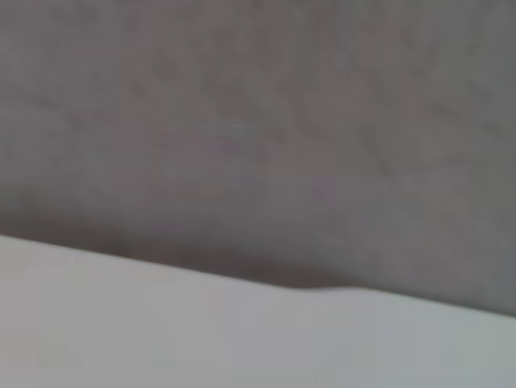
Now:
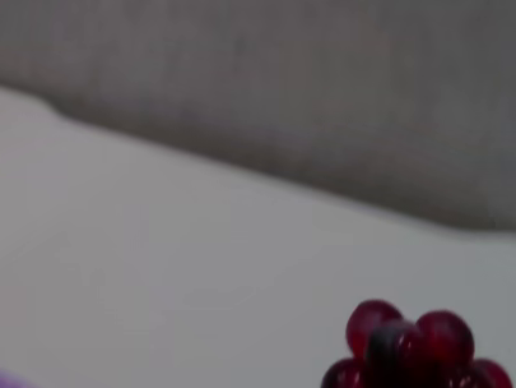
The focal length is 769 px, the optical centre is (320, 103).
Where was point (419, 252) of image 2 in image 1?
[270, 298]
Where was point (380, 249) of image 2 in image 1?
[230, 299]
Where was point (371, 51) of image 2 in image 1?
[209, 103]
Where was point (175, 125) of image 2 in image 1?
[23, 198]
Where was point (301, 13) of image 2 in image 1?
[138, 71]
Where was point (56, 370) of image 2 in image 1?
out of view
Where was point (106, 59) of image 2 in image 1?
out of view
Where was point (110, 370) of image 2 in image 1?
out of view
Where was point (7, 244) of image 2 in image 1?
out of view
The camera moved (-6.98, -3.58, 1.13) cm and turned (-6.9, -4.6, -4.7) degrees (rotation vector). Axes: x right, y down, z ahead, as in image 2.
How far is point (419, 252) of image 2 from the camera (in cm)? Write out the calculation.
Match in image 1: (270, 298)
Lens distortion: small
With the camera's turn undone = (270, 298) rotated by (6.9, 4.6, 4.7) degrees = (321, 199)
Parallax in x = 321 − 419 = -98 px
Pixels from centre = 321 − 320 = 1 px
Depth = (focal length × move right − pixels from centre × move ahead) ÷ parallax = (769 × (-6.98) − 1 × 1.13) ÷ (-98) = (-5367.62 − 1.13) ÷ (-98) = -5368.75 ÷ (-98) = 54.8 cm
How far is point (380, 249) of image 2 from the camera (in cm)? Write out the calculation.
Match in image 1: (230, 299)
Lens distortion: small
With the camera's turn undone = (230, 299) rotated by (6.9, 4.6, 4.7) degrees = (282, 197)
Parallax in x = 282 − 380 = -98 px
Pixels from centre = 282 − 320 = -38 px
Depth = (focal length × move right − pixels from centre × move ahead) ÷ parallax = (769 × (-6.98) − (-38) × 1.13) ÷ (-98) = (-5367.62 − (-42.94)) ÷ (-98) = -5324.68 ÷ (-98) = 54.3 cm
